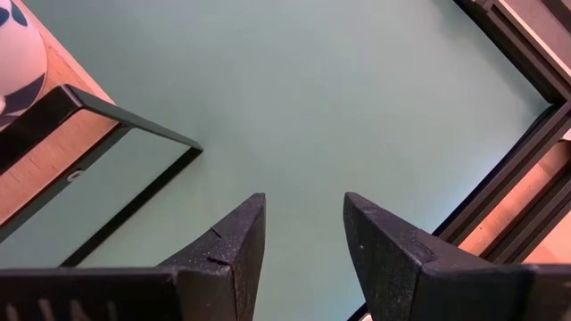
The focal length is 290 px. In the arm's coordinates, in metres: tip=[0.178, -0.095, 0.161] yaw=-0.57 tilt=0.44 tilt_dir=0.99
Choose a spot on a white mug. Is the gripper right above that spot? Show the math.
White mug: pixel (22, 48)
Where the gripper would land: (295, 194)
Offset right in the image ≈ -0.116 m
Offset up in the image ≈ 0.065 m
Image right, in the arm's axes = (cos(yaw), sin(yaw)) = (cos(-0.57), sin(-0.57)) = (0.842, -0.540)
Image up, in the arm's axes = (-sin(yaw), cos(yaw)) = (0.540, 0.842)
Move = offset right × image right + offset up × image up = -0.116 × (0.842, -0.540) + 0.065 × (0.540, 0.842) = (-0.063, 0.117) m
New position = tip + move = (0.178, -0.095) + (-0.063, 0.117) = (0.115, 0.022) m
Distance to move = √((-0.063)² + 0.117²) = 0.133 m
Lined up (within 0.02 m)? 0.133 ≥ 0.02, so no
